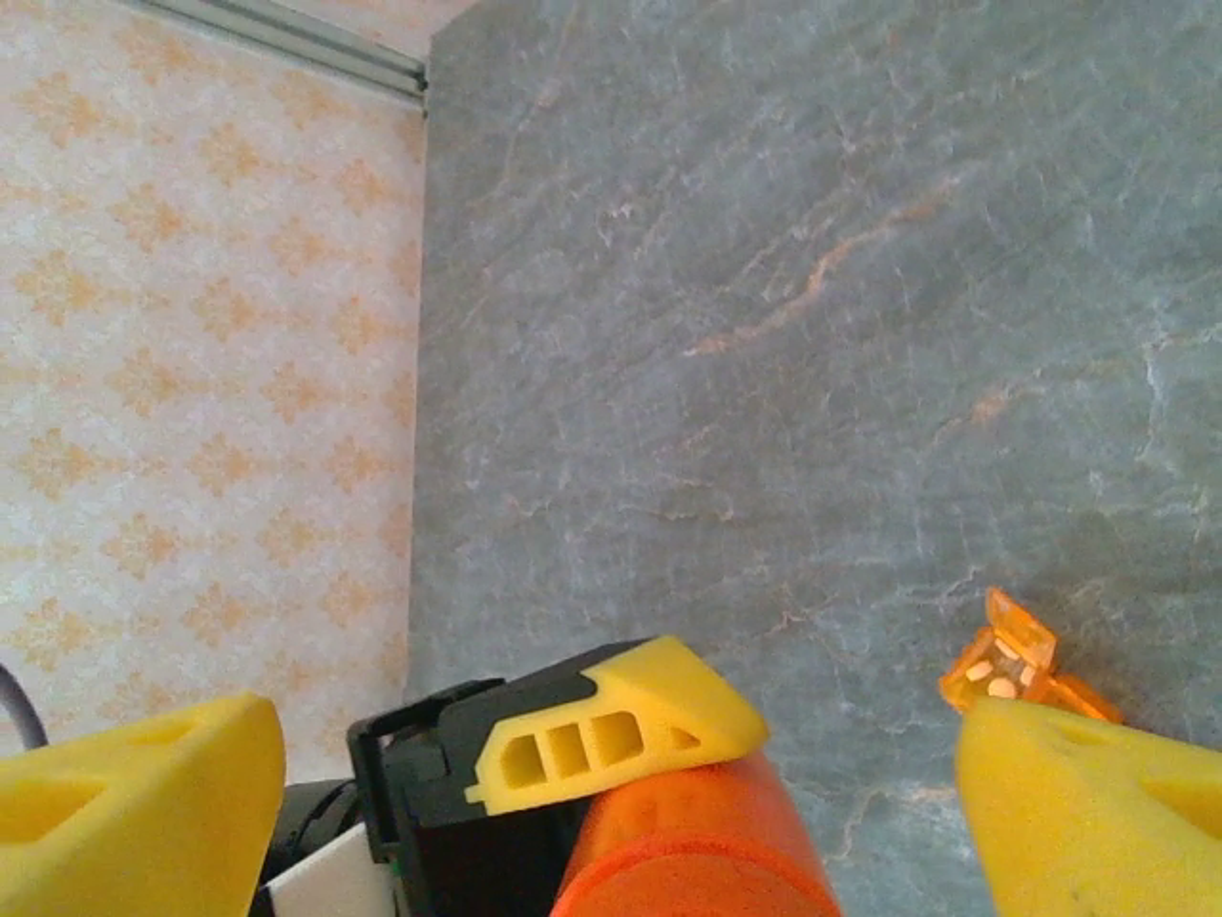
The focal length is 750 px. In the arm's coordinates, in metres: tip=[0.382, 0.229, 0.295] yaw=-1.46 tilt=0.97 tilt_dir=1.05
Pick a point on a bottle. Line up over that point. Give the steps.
Bottle: at (697, 851)
Spot straight below the gripper: (1190, 572)
Error right in the picture ≈ -0.010 m
Error up in the picture ≈ -0.025 m
Picture right, in the arm's axes = (cos(yaw), sin(yaw)) = (cos(-1.46), sin(-1.46)) = (0.111, -0.994)
Picture up, in the arm's axes = (-sin(yaw), cos(yaw)) = (0.994, 0.111)
Move = error right × picture right + error up × picture up = -0.010 × (0.111, -0.994) + (-0.025) × (0.994, 0.111) = (-0.026, 0.007) m
Goal = tip + move = (0.382, 0.229) + (-0.026, 0.007) = (0.356, 0.236) m
Distance to move = √((-0.026)² + 0.007²) = 0.027 m
Lined up before the move (within 0.02 m)? 0.027 ≥ 0.02, so no
